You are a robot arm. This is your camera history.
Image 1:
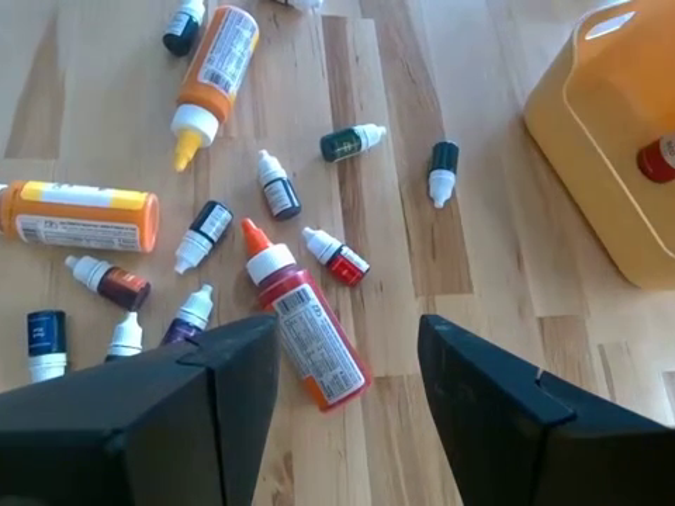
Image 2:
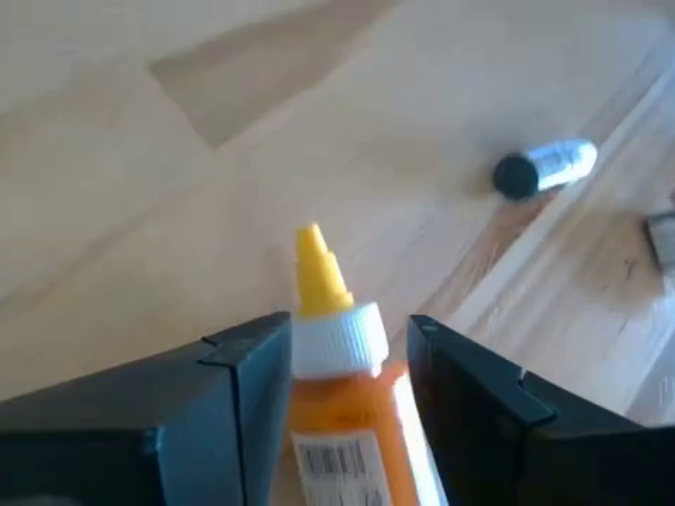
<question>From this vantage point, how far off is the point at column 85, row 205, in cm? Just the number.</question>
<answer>12.0</answer>
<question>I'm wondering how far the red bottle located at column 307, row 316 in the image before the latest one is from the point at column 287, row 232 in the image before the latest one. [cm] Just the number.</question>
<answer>7.0</answer>
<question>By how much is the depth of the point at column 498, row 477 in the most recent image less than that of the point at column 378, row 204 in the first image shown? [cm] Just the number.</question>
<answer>25.8</answer>
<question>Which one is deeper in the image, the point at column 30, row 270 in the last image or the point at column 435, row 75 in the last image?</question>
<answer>point at column 435, row 75 in the last image</answer>
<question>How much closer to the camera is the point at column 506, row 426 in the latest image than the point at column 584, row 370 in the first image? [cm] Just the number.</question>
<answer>26.2</answer>
